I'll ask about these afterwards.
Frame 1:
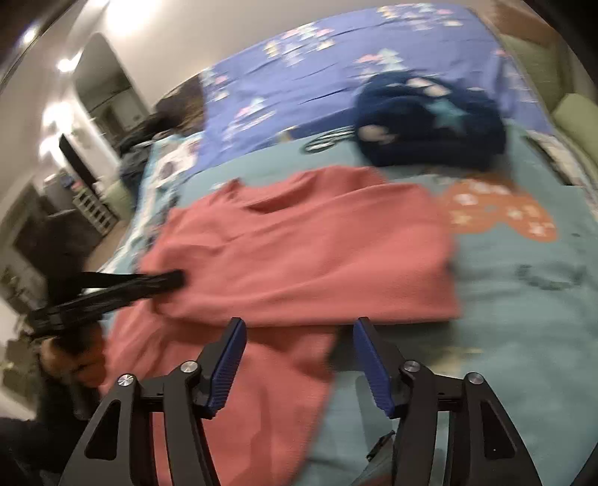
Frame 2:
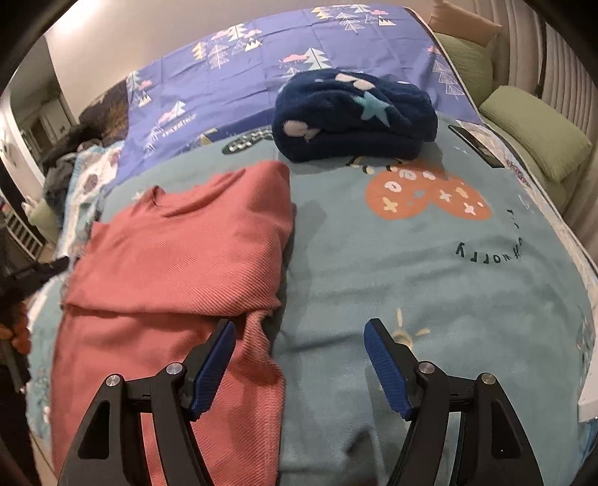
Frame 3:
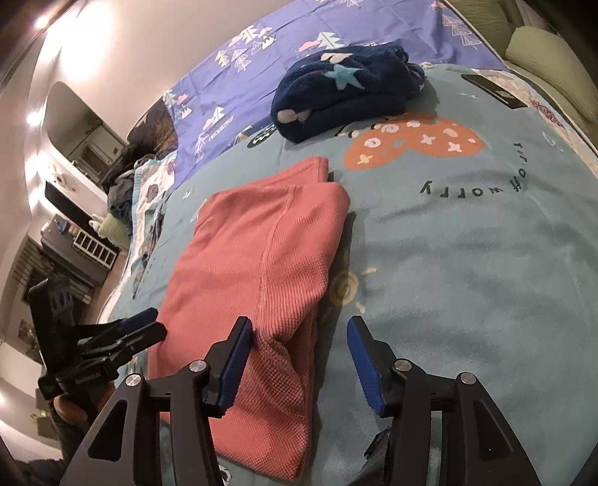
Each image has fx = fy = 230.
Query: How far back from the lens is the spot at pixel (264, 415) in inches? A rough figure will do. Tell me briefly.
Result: That's 4 inches.
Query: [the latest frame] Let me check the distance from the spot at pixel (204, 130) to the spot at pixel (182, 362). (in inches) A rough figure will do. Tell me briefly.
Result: About 42 inches, straight-line.
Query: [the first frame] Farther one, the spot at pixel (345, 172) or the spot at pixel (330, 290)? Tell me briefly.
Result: The farther one is the spot at pixel (345, 172).
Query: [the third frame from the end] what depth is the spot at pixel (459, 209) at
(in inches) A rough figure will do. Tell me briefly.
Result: About 7 inches.
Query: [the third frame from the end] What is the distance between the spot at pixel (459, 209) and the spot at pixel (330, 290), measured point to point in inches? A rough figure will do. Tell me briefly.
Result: It comes to 6 inches.
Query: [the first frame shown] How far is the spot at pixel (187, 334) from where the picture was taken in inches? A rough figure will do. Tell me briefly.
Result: The depth is 8 inches.
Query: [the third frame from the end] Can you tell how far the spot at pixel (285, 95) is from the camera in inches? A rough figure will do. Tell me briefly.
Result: Roughly 28 inches from the viewpoint.
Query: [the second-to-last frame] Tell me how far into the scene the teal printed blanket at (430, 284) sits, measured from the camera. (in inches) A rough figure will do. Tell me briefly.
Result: It's 6 inches away.
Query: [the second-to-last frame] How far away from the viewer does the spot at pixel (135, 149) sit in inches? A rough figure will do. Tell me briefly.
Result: The camera is 28 inches from the spot at pixel (135, 149).
